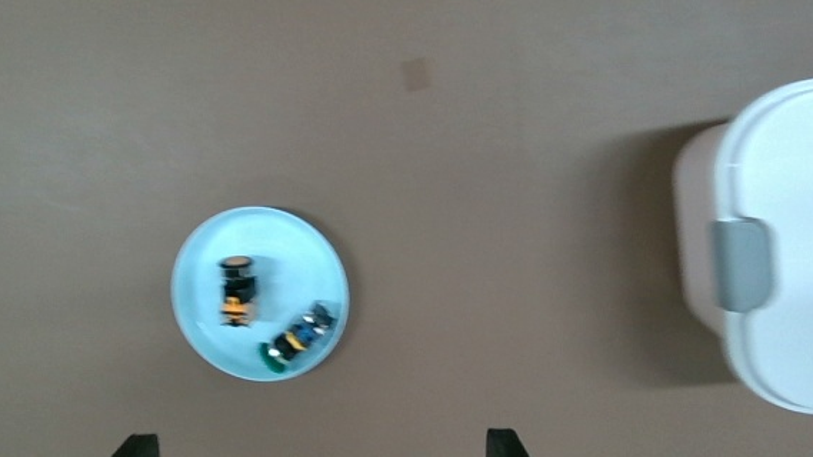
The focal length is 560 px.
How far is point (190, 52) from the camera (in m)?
0.58
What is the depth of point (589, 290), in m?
0.55
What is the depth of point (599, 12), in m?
0.52
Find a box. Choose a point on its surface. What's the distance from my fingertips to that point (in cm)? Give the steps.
Where the fingertips would meet: at (326, 443), depth ~ 16.4 cm
Box: at (756, 273), depth ~ 38.6 cm
Forward = object depth - fingertip depth = 38.6 - 16.4 = 22.2 cm
Right of the fingertips ~ 28.8 cm
Down from the fingertips ~ -3.5 cm
Total distance = sqrt(forward**2 + right**2 + down**2) = sqrt(22.2**2 + 28.8**2 + (-3.5)**2) = 36.5 cm
